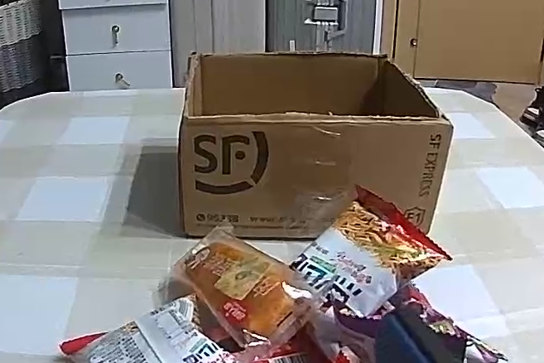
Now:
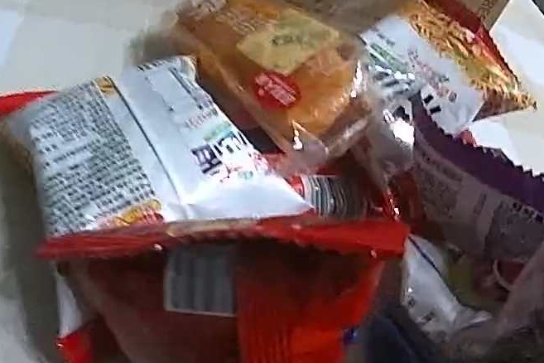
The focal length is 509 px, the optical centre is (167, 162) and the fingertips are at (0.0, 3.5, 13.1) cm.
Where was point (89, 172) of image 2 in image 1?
out of view
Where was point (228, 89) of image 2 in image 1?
[212, 314]
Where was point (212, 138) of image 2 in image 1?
[195, 350]
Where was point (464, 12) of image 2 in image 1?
[384, 206]
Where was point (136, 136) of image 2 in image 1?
[150, 355]
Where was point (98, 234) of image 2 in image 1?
out of view
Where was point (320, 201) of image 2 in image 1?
out of view
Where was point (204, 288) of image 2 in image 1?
out of view
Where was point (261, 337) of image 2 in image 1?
out of view
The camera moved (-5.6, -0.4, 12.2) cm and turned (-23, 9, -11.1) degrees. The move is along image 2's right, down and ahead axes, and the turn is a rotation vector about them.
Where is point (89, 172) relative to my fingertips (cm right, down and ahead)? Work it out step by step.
In image 1: out of view, so can't triangulate
Depth ≈ 17.4 cm
Right of the camera = (x − centre x) × depth / focal length = (89 − 167) × 17.4 / 509 = -2.7 cm
Down from the camera = (y − centre y) × depth / focal length = (172 − 162) × 17.4 / 509 = 0.3 cm
Offset = (right, down, depth) − fingertips = (-2.7, 0.3, 17.4) − (0.0, 3.5, 13.1) = (-2.7, -3.2, 4.3) cm
Would closing now pinch that exact spot? no
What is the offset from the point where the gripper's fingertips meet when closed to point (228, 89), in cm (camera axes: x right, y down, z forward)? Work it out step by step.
In image 1: (212, 314)
Lens distortion: small
With the camera's turn undone = (212, 314) rotated by (23, -9, 11.1) degrees = (122, 104)
Disparity in x = 122 − 228 = -106 px
Pixels from centre = 122 − 167 = -45 px
Depth = (focal length × move right − pixels from centre × move ahead) / disparity = (509 × (-5.6) − (-45) × 12.2) / (-106) = (-2850.4 − (-549)) / (-106) = -2301.4 / (-106) = 21.7 cm
Right of the camera = (x − centre x) × depth / focal length = (228 − 167) × 21.7 / 509 = 2.6 cm
Down from the camera = (y − centre y) × depth / focal length = (89 − 162) × 21.7 / 509 = -3.1 cm
Offset = (right, down, depth) − fingertips = (2.6, -3.1, 21.7) − (0.0, 3.5, 13.1) = (2.6, -6.6, 8.6) cm
Would closing now pinch that exact spot? no
